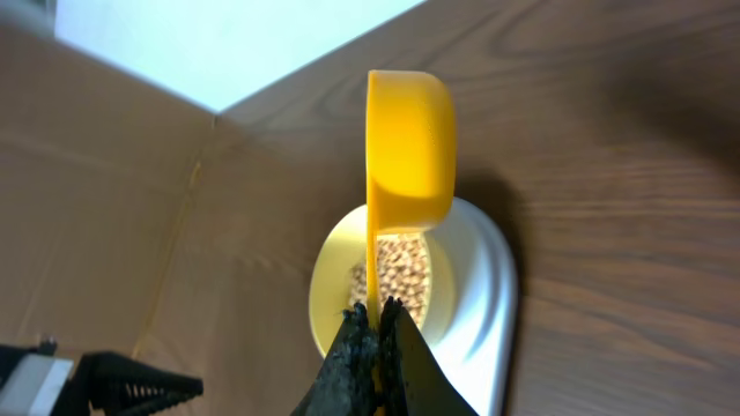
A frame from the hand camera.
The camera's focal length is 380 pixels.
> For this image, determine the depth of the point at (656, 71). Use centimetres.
Looks like 24.0 centimetres.
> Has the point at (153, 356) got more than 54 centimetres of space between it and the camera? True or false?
true
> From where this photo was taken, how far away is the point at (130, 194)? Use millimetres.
Somewhere near 846 millimetres.
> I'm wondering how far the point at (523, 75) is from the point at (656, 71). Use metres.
Roughly 0.095 metres in a straight line.
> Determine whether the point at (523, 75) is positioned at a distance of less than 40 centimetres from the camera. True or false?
true
